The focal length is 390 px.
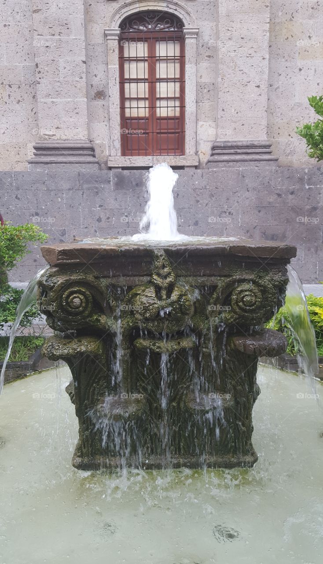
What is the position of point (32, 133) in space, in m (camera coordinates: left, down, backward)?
(2.88, -3.30, -8.77)

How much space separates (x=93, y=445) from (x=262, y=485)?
3.75 feet

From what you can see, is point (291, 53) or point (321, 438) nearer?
point (321, 438)

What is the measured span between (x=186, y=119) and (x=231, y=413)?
7497mm

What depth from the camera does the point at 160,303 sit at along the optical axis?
2402 mm

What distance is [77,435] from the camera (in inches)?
125

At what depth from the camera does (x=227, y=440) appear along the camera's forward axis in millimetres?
2723

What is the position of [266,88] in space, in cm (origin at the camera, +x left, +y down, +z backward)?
(-215, -395, -805)

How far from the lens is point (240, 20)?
7926 millimetres

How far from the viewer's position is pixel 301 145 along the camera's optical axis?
29.3 ft

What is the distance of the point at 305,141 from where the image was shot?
29.2 feet

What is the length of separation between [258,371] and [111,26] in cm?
780

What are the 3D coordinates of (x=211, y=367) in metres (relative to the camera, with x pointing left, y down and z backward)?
(-0.34, 0.58, -2.69)

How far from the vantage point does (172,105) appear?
29.2 feet

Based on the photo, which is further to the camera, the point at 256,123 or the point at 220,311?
the point at 256,123

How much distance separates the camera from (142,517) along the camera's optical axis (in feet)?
7.43

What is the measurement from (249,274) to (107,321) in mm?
962

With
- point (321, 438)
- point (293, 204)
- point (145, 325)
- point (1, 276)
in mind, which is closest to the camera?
point (145, 325)

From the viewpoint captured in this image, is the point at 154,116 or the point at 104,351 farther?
the point at 154,116

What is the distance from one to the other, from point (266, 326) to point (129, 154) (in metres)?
5.65

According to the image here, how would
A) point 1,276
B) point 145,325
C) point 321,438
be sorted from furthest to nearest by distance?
point 1,276 > point 321,438 > point 145,325

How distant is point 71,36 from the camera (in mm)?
7910

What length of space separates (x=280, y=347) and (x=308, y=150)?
7.71 m
